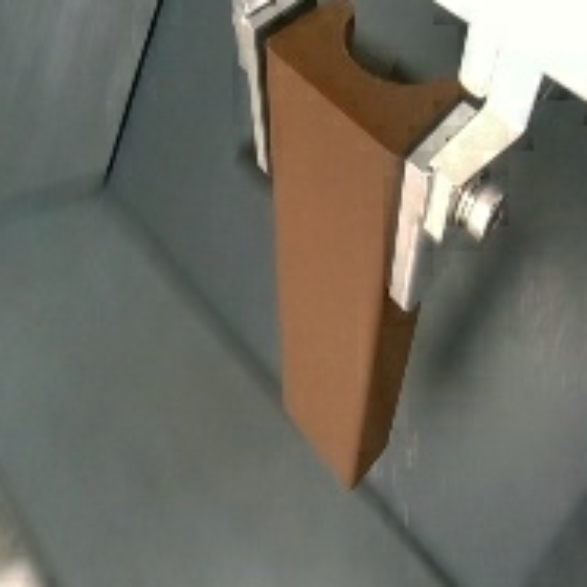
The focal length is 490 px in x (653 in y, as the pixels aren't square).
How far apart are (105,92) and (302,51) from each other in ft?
1.490

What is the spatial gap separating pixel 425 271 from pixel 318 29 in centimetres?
5.6

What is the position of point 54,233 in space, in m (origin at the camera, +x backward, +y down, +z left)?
(-0.533, -0.047, 0.252)

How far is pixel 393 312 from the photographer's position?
148mm

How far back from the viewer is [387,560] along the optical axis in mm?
368

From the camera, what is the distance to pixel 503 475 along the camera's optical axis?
1.124 feet

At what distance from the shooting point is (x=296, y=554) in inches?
14.75

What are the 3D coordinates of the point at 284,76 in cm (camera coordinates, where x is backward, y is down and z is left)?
(-12.7, -4.2, 0.2)

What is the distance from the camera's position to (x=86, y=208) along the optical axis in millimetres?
546

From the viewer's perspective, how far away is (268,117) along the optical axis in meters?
0.143

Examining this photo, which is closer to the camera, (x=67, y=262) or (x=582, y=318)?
(x=582, y=318)

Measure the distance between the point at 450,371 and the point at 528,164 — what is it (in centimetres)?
12.4

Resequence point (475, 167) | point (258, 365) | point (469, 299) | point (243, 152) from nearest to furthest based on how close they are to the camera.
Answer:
point (475, 167)
point (469, 299)
point (243, 152)
point (258, 365)

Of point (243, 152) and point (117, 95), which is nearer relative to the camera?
point (243, 152)

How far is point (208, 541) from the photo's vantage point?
1.260ft

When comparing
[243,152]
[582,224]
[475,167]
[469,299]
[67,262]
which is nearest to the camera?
[475,167]

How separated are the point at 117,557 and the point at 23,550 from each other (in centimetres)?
8.2

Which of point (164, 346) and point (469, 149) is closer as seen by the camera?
point (469, 149)

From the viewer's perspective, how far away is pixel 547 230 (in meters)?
0.323

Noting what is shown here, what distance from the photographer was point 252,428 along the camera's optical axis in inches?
16.57

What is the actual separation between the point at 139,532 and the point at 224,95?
0.973ft

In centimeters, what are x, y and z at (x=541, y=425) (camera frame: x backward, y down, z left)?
(-32.8, 6.9, -17.2)

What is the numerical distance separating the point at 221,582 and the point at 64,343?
22.9 cm
